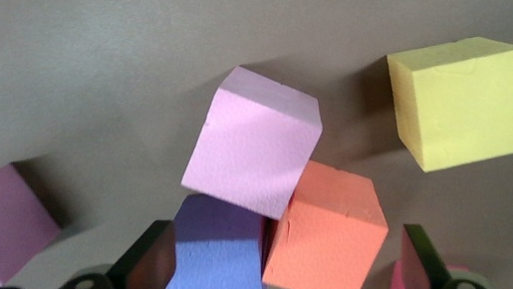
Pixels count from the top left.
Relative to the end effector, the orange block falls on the right.
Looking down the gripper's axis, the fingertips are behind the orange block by 60 mm.
